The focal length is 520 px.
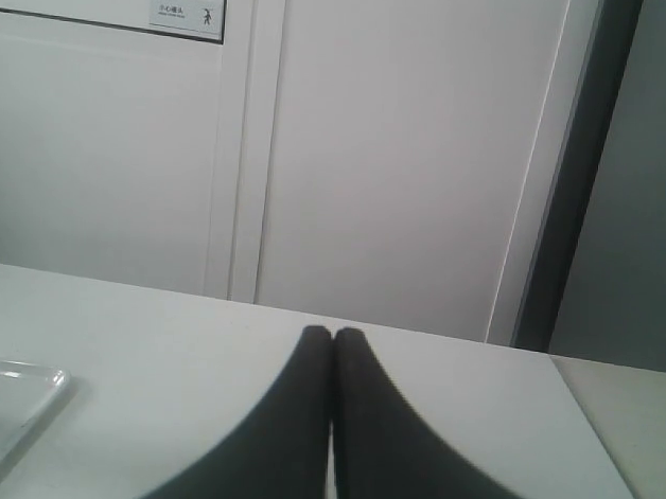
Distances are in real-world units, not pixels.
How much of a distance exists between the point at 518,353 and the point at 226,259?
72.7cm

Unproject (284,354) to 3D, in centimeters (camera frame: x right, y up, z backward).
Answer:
(-6.1, -13.2, -66.8)

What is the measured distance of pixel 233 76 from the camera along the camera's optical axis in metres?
1.117

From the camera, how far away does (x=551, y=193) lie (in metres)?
1.125

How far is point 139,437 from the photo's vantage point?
1.620 feet

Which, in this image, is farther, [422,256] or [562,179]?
[422,256]

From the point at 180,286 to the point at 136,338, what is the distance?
64.6 centimetres

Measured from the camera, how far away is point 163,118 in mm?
1157

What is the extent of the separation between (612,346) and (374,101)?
0.672m

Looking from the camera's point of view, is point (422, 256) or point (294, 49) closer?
point (294, 49)

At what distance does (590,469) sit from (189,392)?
16.46 inches

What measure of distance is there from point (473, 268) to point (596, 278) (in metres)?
0.254

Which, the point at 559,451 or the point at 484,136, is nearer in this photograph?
the point at 559,451

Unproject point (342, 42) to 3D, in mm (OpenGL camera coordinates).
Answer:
(19, 432, -1079)

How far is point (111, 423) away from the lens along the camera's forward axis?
50.7 centimetres

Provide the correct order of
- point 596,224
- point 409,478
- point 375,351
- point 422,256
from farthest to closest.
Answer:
point 422,256, point 596,224, point 375,351, point 409,478

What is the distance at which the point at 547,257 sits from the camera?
1.152 meters

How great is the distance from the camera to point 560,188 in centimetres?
110.6

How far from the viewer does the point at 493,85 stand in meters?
1.084

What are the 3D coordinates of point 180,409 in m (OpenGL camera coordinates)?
(-0.154, -0.162, -0.539)

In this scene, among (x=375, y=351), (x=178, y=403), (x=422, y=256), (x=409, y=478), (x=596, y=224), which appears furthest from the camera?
(x=422, y=256)

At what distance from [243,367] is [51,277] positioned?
362mm

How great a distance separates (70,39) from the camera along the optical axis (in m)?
1.119
